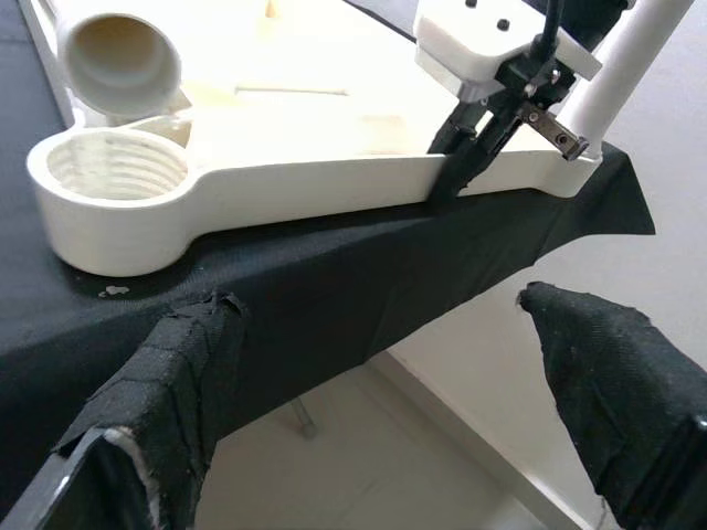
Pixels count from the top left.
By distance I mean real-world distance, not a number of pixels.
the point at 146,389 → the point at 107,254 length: 13 centimeters.
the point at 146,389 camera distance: 6 centimeters.
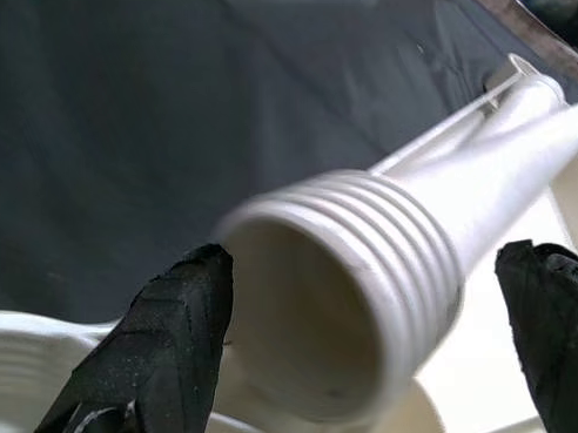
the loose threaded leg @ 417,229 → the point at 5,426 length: 10 centimeters.
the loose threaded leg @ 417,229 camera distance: 10 centimeters.
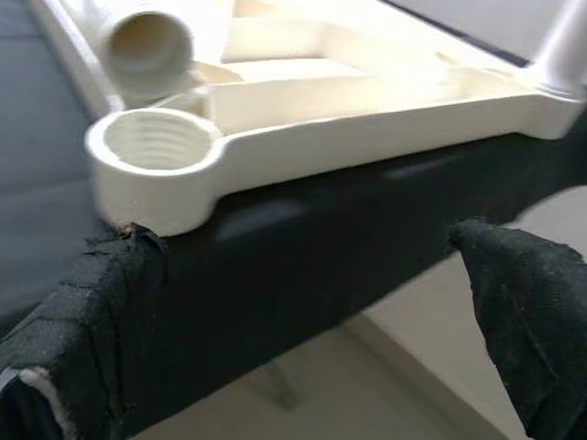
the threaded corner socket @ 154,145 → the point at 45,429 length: 18 centimeters.
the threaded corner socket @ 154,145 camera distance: 22 centimeters.
